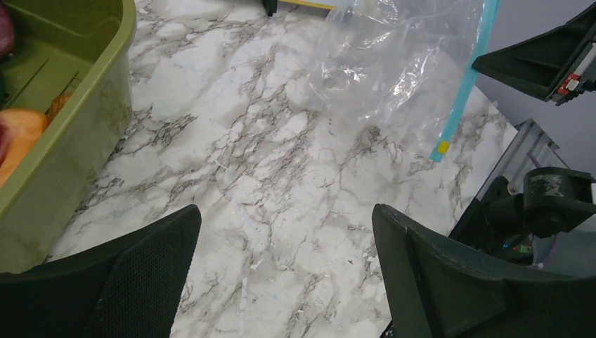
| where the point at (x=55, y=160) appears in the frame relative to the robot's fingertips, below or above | above |
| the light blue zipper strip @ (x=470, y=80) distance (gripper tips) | 12.1 inches |
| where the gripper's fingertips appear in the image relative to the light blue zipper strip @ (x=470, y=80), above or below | below |
